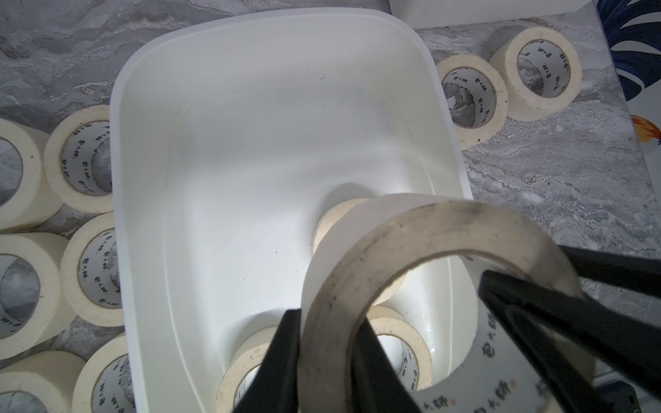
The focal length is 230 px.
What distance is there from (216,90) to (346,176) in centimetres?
19.5

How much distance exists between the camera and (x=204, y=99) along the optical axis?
0.973 feet

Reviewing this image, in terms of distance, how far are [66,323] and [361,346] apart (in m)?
0.379

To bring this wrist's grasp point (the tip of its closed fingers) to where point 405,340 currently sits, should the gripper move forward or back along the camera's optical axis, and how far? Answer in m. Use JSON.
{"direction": "forward", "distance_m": 0.168}

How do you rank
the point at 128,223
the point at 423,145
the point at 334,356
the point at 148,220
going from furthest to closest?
the point at 423,145 → the point at 148,220 → the point at 128,223 → the point at 334,356

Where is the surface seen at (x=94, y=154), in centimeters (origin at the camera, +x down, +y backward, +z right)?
(-4.7, -28.8, -28.9)

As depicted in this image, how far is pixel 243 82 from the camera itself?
297 mm

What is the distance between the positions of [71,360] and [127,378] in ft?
0.201

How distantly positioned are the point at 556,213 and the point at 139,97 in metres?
0.539

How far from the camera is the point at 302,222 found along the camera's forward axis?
11.80 inches

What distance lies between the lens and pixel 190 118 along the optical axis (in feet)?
0.972

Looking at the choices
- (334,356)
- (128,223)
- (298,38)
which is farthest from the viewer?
(298,38)

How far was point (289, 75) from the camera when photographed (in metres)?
0.304

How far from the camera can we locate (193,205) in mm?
290

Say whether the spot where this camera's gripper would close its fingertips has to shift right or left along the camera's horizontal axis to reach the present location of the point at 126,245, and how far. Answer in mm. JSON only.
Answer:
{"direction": "left", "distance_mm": 172}

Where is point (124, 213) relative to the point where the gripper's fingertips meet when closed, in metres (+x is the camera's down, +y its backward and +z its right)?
(-0.034, -0.106, -0.176)

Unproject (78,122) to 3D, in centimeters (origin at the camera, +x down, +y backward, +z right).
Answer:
(-7.5, -25.7, -27.6)

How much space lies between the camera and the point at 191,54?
0.241 meters

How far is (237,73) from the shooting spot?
281 mm

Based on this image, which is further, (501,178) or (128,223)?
(501,178)

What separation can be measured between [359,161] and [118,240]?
0.264 metres

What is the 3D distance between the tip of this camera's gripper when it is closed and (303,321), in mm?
33

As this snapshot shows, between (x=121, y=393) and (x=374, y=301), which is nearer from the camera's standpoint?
(x=374, y=301)

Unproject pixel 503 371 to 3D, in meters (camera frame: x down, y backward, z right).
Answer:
(0.066, -0.092, 0.071)

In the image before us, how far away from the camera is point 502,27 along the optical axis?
361 millimetres

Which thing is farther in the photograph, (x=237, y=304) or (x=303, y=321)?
(x=237, y=304)

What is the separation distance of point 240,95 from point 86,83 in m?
0.195
